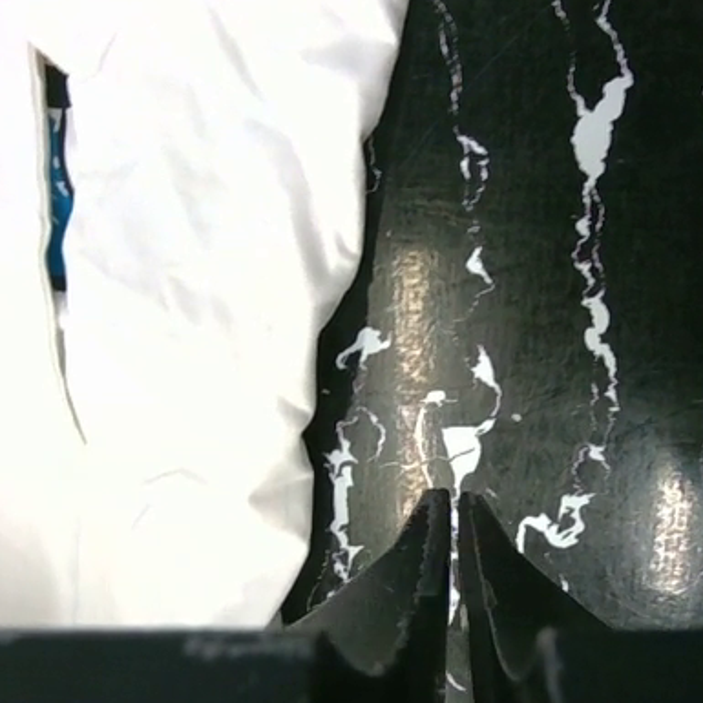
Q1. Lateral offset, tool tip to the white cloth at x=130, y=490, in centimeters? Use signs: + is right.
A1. -13.0

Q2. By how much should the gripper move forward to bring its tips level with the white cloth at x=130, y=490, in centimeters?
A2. 8.0

